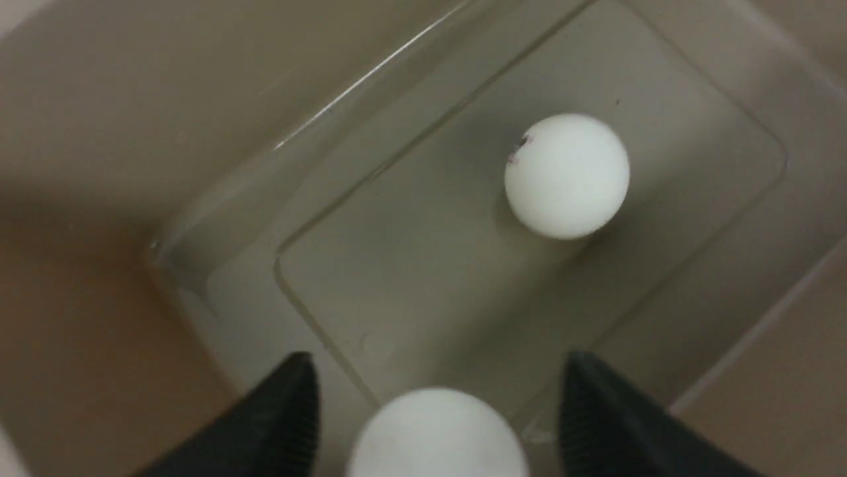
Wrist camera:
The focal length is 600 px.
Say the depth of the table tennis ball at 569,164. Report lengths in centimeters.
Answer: 19.0 cm
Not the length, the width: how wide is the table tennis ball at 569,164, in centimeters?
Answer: 3.8 cm
